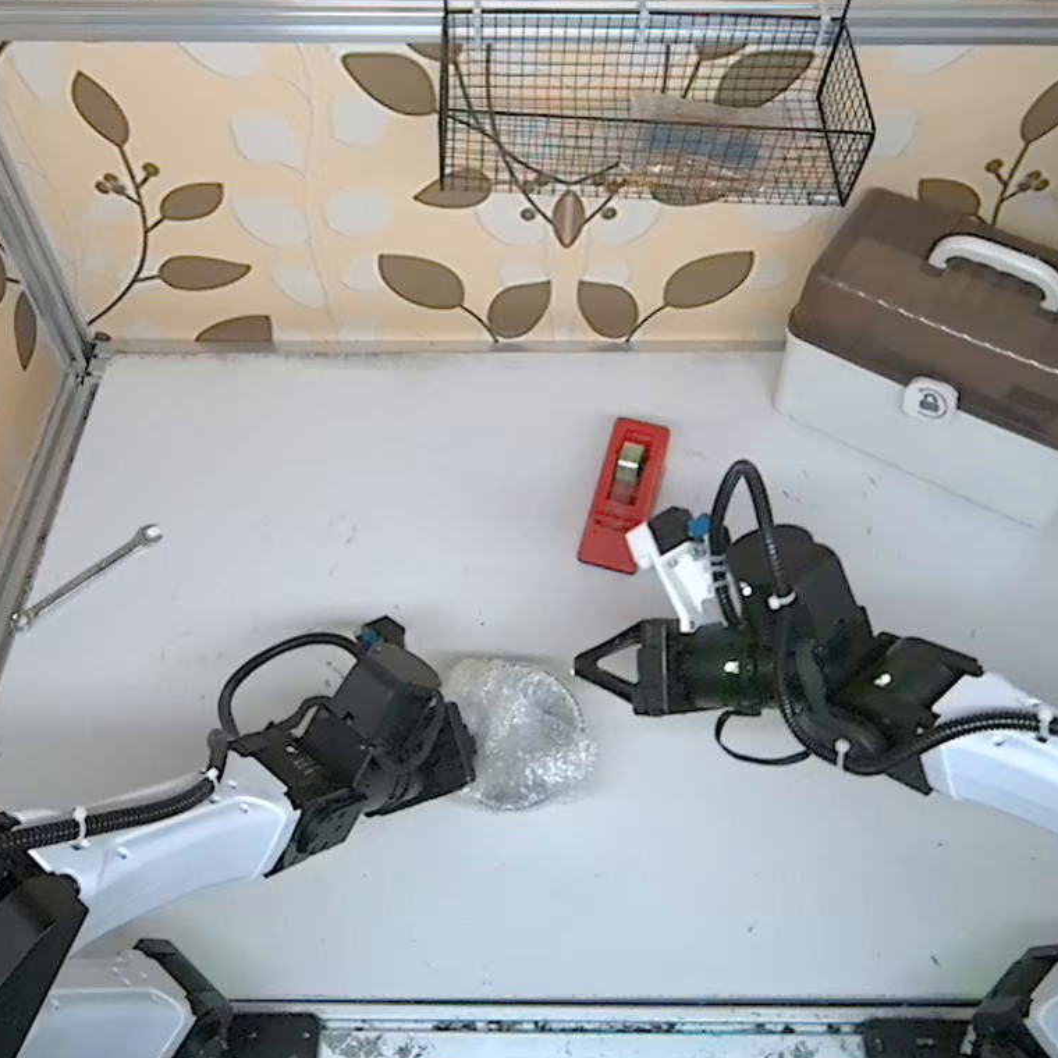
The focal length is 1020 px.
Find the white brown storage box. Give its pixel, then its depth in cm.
(996, 372), 92.7 cm
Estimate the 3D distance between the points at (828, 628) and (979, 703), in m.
0.09
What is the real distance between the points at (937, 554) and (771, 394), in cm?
24.5
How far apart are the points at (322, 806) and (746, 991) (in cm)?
38.5
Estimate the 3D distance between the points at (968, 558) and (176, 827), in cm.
82.3
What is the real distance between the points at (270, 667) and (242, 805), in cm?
25.8
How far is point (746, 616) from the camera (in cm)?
64.6
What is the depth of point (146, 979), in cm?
63.3
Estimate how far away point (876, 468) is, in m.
1.11
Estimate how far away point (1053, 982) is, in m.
0.66
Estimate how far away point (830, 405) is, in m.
1.03
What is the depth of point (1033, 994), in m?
0.65
